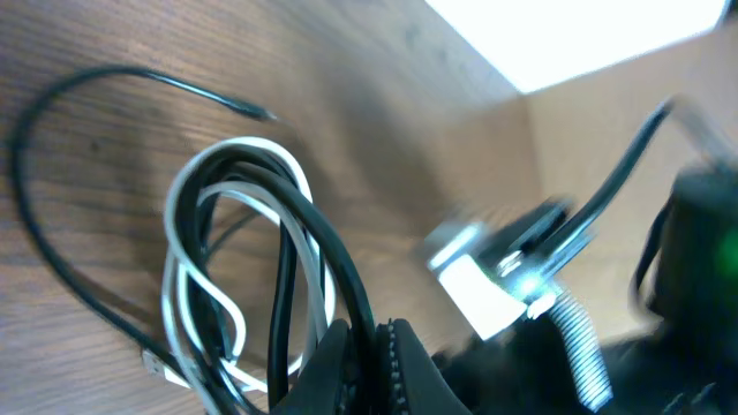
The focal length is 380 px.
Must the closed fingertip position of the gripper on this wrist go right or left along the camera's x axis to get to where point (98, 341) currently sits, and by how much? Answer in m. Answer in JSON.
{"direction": "left", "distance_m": 0.120}

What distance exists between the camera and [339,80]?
0.34m

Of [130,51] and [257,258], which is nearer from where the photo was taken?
[130,51]

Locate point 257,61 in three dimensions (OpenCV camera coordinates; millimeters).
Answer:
(-81, -104, 264)

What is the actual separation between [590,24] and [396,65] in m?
0.45

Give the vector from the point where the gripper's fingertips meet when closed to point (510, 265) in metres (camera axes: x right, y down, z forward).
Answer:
(0.051, -0.013, 0.040)

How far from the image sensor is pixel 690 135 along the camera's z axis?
0.72 metres

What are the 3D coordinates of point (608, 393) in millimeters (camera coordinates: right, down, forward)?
(92, 73, 145)

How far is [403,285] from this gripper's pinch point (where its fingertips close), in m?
0.27

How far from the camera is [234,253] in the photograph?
22.4cm

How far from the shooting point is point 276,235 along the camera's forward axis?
251 mm

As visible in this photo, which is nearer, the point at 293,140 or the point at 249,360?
the point at 249,360

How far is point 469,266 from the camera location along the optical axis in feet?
0.43

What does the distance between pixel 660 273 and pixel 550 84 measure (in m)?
0.84

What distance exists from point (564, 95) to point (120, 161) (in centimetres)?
90.9

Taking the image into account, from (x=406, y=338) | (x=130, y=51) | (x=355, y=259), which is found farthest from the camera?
(x=355, y=259)

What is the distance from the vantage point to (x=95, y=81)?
18.0 centimetres

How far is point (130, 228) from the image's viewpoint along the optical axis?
0.18 meters

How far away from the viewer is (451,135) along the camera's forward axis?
0.52m

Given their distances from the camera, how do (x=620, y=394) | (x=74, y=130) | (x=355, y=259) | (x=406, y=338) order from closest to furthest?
(x=406, y=338), (x=620, y=394), (x=74, y=130), (x=355, y=259)

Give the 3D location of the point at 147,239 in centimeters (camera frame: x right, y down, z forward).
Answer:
(-11.3, 1.6, 18.6)

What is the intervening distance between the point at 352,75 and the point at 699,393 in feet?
1.06

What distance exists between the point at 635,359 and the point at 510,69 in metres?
0.73

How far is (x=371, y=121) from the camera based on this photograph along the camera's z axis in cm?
36.8

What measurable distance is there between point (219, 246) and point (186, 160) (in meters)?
0.05

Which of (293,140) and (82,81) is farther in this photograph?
(293,140)

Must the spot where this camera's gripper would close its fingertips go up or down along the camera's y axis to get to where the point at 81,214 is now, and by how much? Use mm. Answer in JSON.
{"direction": "up", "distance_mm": 31}
